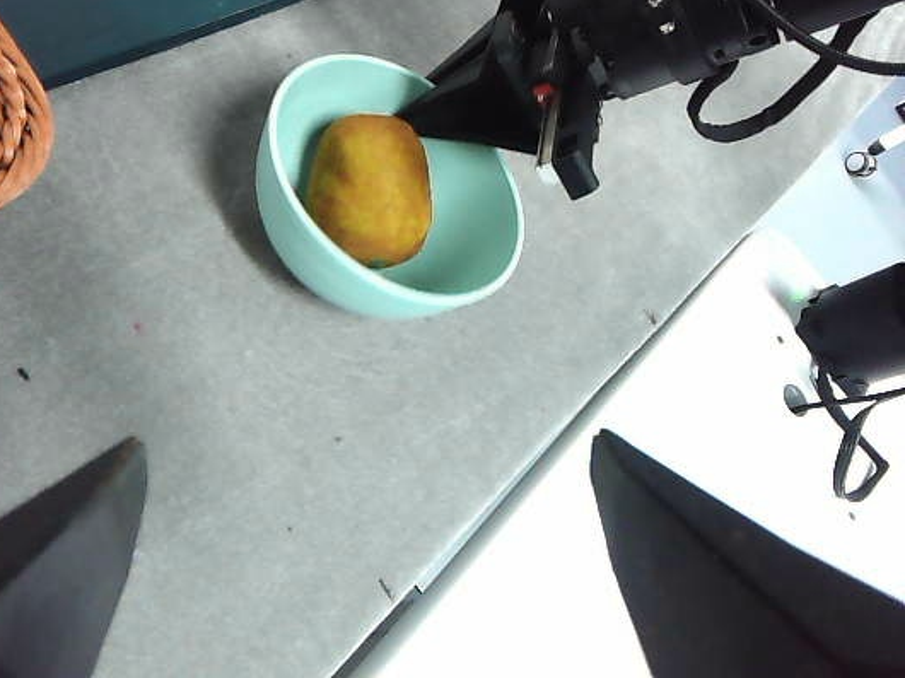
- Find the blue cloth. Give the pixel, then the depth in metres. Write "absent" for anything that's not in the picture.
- absent
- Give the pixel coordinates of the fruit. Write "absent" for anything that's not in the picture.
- 371,188
